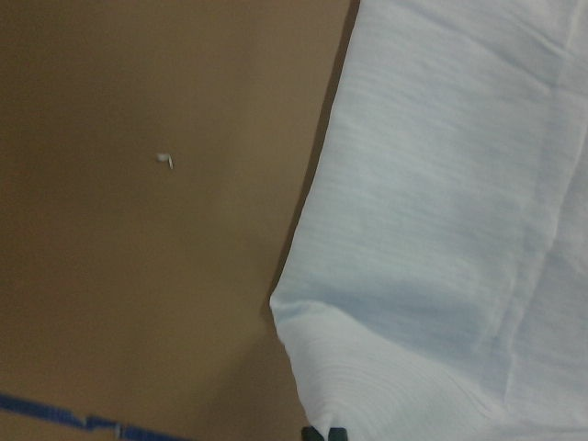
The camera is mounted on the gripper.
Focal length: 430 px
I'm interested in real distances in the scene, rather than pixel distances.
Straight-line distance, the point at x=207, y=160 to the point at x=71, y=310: 0.13 meters.
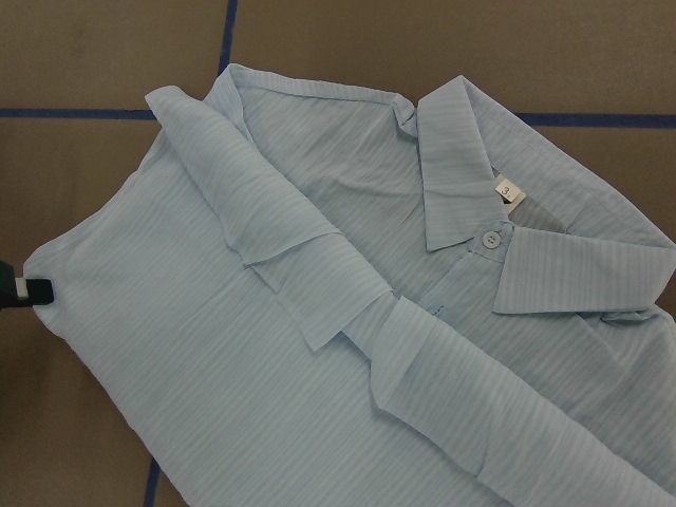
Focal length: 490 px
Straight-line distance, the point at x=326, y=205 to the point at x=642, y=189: 0.23 meters.
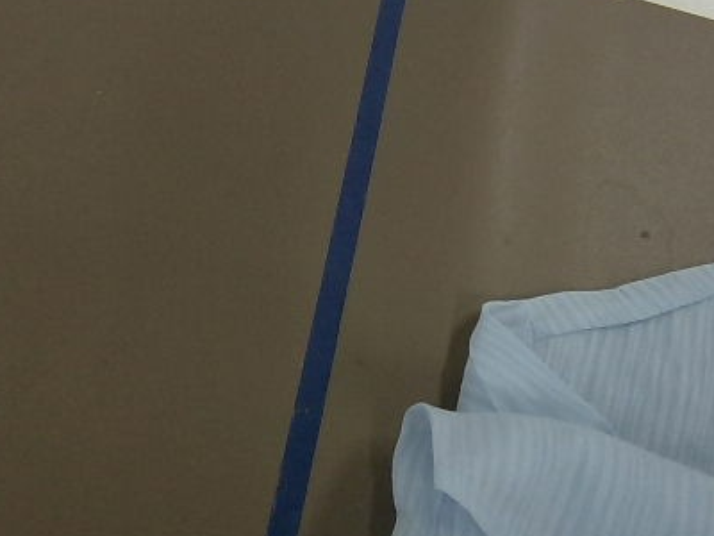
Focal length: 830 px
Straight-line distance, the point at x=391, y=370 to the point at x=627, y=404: 0.09 meters.
